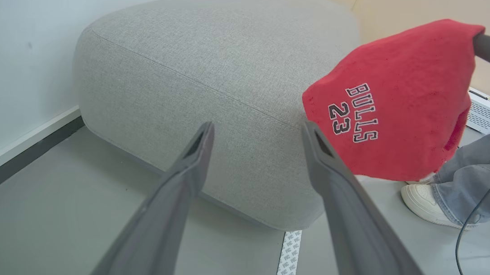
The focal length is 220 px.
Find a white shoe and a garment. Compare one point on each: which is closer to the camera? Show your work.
White shoe: pixel (427, 202), depth: about 65.2 cm
Garment: pixel (395, 98), depth: about 21.2 cm
Comparison: 21.2 < 65.2
Closer to the camera: garment
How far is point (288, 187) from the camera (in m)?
0.365
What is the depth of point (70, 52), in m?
0.483
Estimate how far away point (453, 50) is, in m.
0.186
